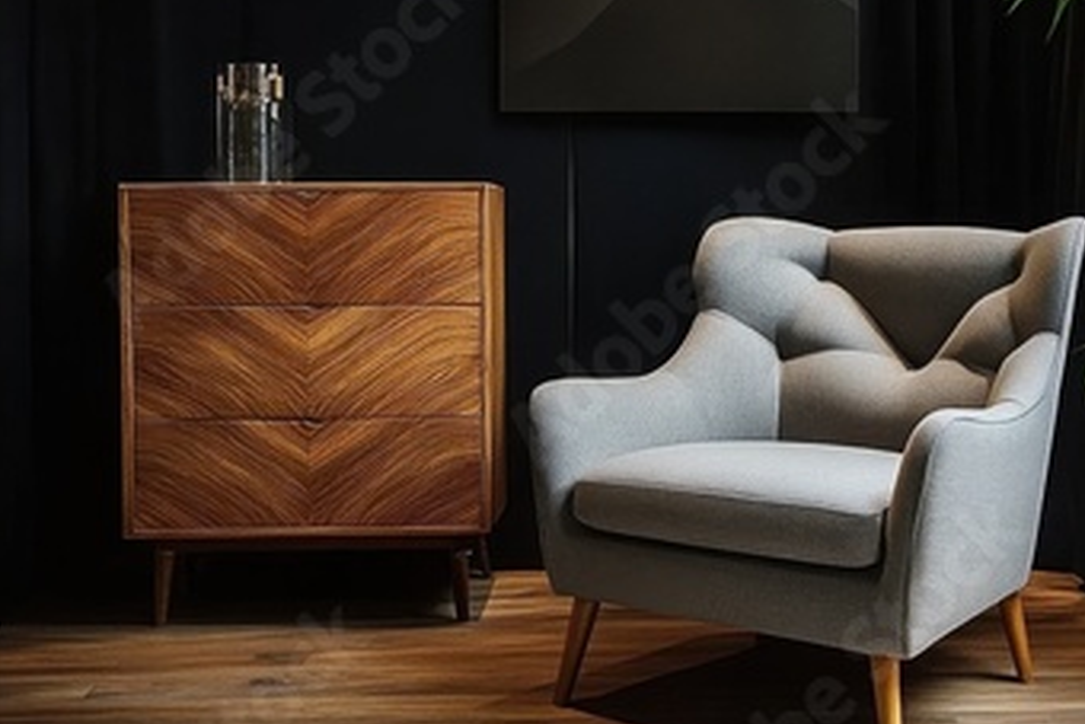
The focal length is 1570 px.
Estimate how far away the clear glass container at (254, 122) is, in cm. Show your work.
Edges: (254, 61), (253, 182)
Physical span ≈ 28.6 cm
Span in pixels = sqrt((254 - 253)^2 + (182 - 61)^2) = 121 px
Distance from the camera = focal length * physical span / span in pixels = 1570 * 28.6 / 121 = 371.1 cm
